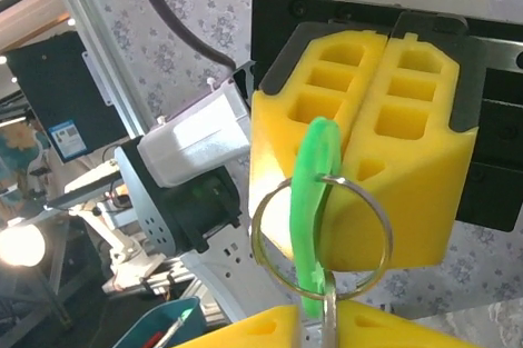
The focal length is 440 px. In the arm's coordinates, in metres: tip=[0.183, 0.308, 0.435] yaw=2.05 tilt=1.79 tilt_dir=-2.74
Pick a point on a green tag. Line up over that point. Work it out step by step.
Green tag: at (321, 149)
Where the gripper would land: (315, 322)
Offset right in the image: about 0.015 m
Offset up in the image: about -0.015 m (measured in the arm's xy plane; from this camera angle, the point appears above the landing spot)
Image right, in the arm's axes = (cos(yaw), sin(yaw)) = (cos(2.05), sin(2.05)) = (-0.461, 0.887)
Image up, in the arm's axes = (-sin(yaw), cos(yaw)) = (-0.887, -0.461)
Move = offset right * image right + offset up * image up = 0.015 * (-0.461, 0.887) + (-0.015) * (-0.887, -0.461) = (0.006, 0.020) m
New position = tip + move = (0.183, 0.308) + (0.006, 0.020) = (0.189, 0.328) m
Length of the move = sqrt(0.006^2 + 0.020^2) = 0.021 m
Lined up to begin with (within 0.02 m)? 0.021 >= 0.02, so no
